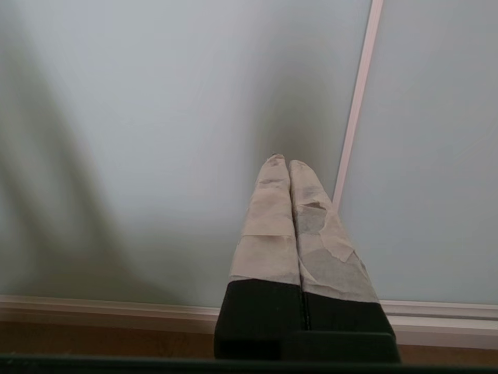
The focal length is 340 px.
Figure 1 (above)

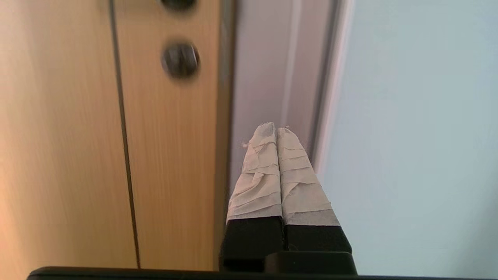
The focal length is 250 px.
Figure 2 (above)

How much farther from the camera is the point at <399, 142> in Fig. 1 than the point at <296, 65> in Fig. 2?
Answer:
7 cm
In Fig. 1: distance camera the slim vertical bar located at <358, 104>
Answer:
47 cm
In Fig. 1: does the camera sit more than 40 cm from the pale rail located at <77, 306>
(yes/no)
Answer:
yes
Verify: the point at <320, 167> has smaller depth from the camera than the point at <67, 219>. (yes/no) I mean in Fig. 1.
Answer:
yes
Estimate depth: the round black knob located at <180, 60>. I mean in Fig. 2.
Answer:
36 cm
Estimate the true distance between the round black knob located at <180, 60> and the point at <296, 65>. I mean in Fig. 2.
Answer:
20 cm
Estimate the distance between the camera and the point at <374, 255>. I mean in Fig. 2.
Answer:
55 cm
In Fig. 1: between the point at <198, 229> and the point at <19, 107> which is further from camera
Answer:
the point at <198, 229>
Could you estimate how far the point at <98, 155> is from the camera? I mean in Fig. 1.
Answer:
55 cm
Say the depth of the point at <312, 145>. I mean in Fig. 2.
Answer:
49 cm
